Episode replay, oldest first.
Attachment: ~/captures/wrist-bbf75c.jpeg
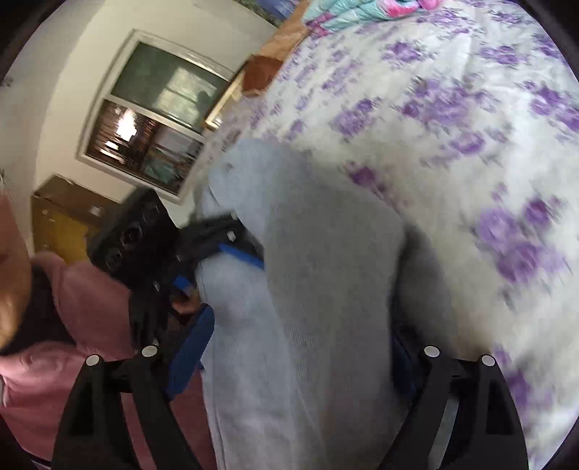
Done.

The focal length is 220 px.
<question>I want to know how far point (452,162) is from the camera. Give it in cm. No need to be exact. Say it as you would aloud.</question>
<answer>ten centimetres</answer>
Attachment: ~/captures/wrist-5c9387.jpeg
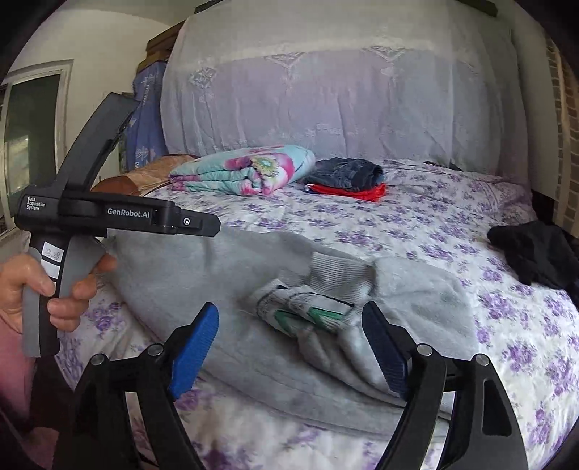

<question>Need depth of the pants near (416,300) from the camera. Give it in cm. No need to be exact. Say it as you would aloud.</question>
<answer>eighteen centimetres</answer>
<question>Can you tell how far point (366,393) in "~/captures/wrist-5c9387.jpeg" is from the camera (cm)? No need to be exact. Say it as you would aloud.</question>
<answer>thirteen centimetres</answer>
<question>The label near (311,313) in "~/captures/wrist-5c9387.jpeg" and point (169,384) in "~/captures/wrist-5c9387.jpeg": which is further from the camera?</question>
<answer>the label near (311,313) in "~/captures/wrist-5c9387.jpeg"</answer>
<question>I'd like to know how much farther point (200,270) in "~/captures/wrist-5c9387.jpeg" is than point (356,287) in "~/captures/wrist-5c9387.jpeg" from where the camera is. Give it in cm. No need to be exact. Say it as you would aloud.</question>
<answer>nine centimetres</answer>
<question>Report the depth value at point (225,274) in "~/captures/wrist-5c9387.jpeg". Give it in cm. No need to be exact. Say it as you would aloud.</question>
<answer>twenty-seven centimetres</answer>
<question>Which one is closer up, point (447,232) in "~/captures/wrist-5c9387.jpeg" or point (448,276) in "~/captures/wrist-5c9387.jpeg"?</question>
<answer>point (448,276) in "~/captures/wrist-5c9387.jpeg"</answer>
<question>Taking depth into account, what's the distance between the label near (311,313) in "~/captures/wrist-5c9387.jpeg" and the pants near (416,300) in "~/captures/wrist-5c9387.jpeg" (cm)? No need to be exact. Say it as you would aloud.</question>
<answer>eleven centimetres</answer>
